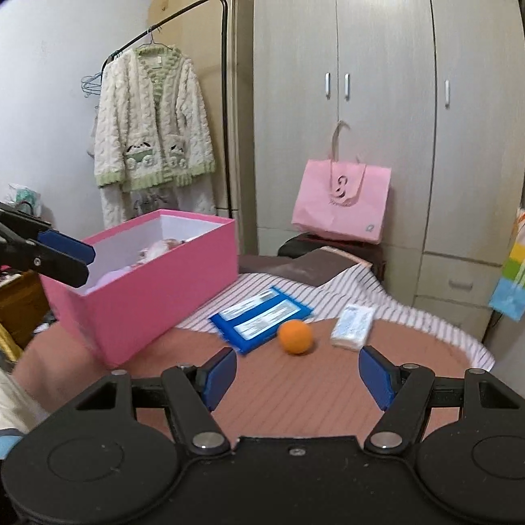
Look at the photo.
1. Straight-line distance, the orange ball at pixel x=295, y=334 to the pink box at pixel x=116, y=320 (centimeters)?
21.9
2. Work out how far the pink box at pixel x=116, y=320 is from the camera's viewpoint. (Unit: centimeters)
31.2
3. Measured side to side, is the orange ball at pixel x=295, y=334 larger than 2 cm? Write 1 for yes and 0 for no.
1
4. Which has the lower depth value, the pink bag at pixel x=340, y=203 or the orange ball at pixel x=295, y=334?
orange ball
